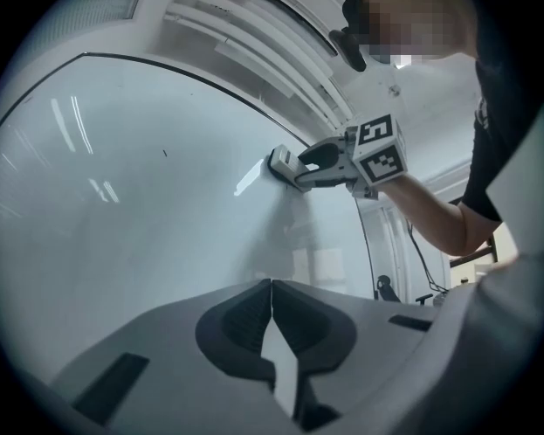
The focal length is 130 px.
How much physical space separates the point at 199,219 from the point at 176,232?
0.097 ft

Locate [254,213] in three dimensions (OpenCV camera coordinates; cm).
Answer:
(-2.6, -0.6, 19.5)

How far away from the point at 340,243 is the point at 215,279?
1.144ft

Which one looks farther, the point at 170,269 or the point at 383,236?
the point at 383,236

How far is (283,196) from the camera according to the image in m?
0.25

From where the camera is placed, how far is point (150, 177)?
0.375 ft

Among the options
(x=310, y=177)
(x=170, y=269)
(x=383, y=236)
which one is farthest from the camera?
(x=383, y=236)

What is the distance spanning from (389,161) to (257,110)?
33.6cm

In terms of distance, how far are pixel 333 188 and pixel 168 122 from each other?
0.51 metres

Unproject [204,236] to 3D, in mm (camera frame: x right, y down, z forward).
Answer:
(-76, 22, 140)

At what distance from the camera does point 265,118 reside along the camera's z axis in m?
0.31

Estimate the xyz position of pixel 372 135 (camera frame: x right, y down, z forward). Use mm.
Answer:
(136, -110, 135)

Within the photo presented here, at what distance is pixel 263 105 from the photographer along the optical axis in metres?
1.00

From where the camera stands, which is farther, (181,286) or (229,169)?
(229,169)

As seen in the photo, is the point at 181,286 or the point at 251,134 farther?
the point at 251,134

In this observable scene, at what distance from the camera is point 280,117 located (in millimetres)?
1133

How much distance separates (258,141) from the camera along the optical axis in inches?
10.14

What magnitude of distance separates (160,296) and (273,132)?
0.39 m

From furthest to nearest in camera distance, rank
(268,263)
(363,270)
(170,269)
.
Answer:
(363,270) > (268,263) > (170,269)

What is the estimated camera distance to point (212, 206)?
6.16 inches

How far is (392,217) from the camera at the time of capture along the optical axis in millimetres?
1588

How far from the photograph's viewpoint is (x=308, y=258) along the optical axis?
0.804 feet

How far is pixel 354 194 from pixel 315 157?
117 millimetres
